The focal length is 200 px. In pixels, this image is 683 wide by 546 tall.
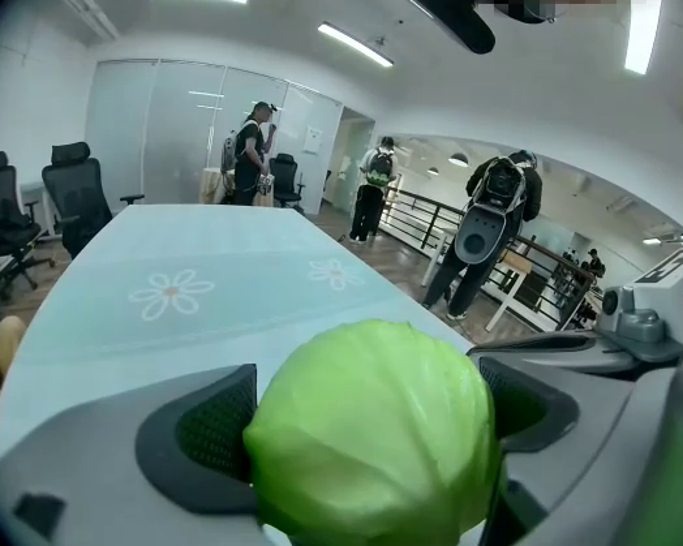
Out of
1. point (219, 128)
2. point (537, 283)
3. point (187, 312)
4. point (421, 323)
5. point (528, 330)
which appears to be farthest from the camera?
point (219, 128)

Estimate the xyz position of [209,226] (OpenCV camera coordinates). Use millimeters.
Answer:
(-441, -153, 595)

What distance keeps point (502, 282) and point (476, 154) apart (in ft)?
7.648

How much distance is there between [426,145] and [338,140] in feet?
7.242

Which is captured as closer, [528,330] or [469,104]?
[528,330]

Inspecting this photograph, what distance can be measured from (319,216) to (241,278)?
150.22 inches

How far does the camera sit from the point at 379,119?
3.650 m

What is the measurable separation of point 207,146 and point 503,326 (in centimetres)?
478.2

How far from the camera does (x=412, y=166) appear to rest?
3.996 m

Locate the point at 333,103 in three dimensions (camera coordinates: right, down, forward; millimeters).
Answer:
(-247, -3210, 3073)

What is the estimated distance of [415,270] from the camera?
8.688 ft

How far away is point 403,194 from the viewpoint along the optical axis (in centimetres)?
371.2

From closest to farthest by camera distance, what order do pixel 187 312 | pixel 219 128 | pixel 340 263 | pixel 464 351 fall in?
pixel 187 312
pixel 464 351
pixel 340 263
pixel 219 128

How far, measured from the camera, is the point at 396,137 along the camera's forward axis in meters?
3.626

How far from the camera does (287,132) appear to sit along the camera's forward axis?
3.007 m

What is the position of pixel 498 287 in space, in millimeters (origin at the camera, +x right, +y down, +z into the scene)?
(2361, 225, 2429)

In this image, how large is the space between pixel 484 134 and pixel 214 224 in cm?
349.6

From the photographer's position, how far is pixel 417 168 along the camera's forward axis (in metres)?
3.903

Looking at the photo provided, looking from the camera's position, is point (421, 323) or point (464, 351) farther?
point (421, 323)

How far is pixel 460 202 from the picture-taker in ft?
10.603

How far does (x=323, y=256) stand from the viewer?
57.9 cm

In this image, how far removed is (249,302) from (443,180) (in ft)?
14.033

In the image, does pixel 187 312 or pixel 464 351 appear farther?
pixel 464 351
